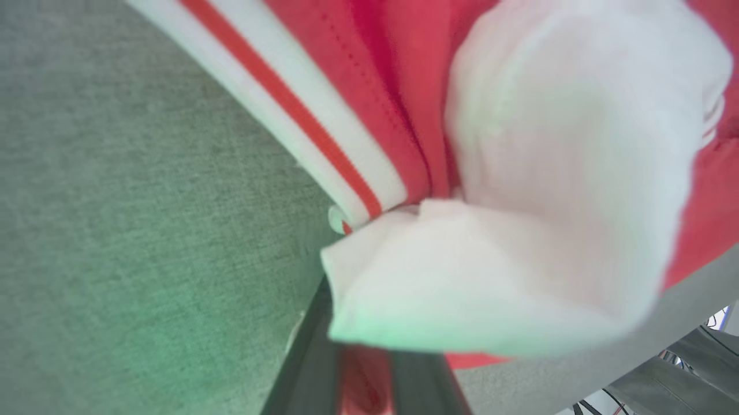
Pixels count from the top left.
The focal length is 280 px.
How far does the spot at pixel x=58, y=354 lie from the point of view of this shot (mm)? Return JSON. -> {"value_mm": 75}
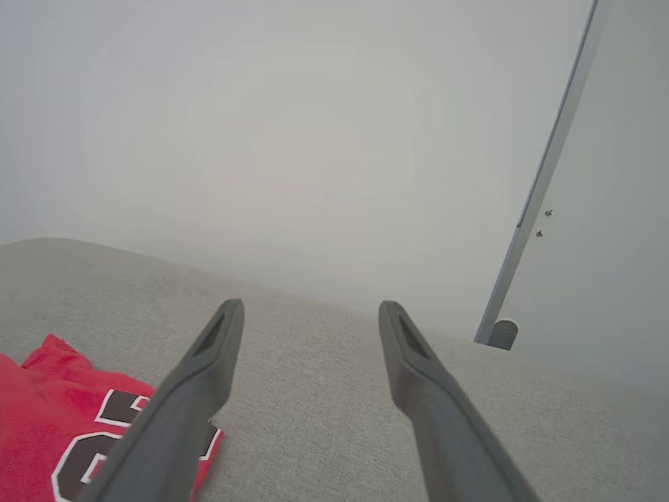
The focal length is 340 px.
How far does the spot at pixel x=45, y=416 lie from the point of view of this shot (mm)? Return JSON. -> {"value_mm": 205}
